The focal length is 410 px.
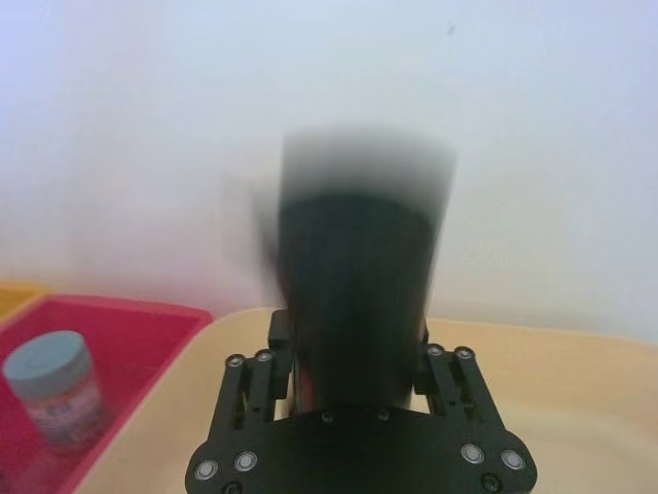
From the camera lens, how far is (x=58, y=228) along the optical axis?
1.297ft

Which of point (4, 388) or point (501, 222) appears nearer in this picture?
point (501, 222)

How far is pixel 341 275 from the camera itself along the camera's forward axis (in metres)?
0.127

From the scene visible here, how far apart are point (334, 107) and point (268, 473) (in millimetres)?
242

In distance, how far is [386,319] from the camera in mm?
131

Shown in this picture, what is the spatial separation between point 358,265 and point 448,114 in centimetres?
18.4

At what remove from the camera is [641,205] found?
26.5 centimetres

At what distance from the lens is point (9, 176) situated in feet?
1.242

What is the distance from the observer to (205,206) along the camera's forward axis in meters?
0.348

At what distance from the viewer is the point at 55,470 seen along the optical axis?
29.0 centimetres

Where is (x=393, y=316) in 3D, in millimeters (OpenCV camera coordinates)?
(20, 23, 132)

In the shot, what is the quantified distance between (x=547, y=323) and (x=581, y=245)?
2.90 inches

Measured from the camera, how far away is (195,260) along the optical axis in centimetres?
37.6

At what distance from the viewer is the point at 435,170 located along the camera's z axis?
0.289 meters

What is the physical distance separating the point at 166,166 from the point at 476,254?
0.263 m

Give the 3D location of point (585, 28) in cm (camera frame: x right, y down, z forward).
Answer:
(14.4, -12.3, 22.5)

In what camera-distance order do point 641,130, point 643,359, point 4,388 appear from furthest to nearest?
point 4,388 → point 643,359 → point 641,130

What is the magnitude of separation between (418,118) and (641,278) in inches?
7.79

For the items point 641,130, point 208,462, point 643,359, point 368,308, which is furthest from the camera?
point 643,359

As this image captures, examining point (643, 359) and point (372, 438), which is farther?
point (643, 359)

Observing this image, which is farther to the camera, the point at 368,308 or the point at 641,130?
the point at 641,130

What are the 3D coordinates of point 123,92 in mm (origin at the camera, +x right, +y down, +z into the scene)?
(-162, -121, 314)

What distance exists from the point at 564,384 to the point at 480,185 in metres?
0.164
